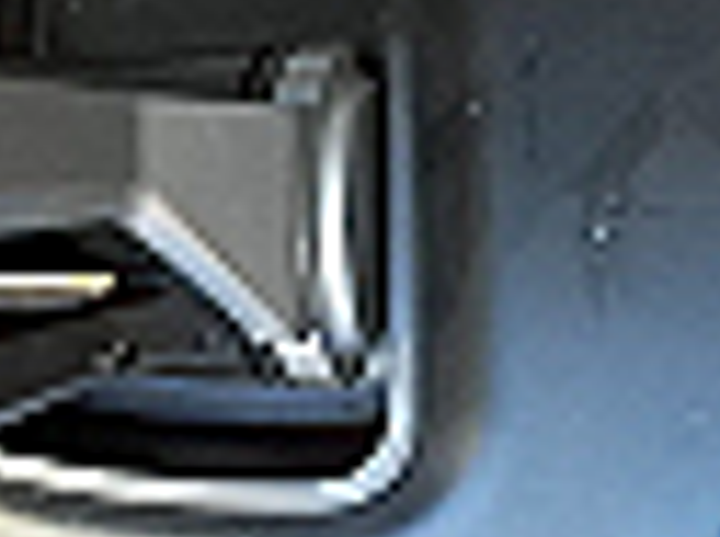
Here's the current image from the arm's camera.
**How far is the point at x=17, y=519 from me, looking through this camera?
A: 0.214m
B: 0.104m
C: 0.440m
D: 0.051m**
C: 0.440m

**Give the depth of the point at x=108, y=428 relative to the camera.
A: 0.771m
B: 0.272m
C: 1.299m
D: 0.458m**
D: 0.458m

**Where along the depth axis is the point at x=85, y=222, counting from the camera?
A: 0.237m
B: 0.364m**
A: 0.237m

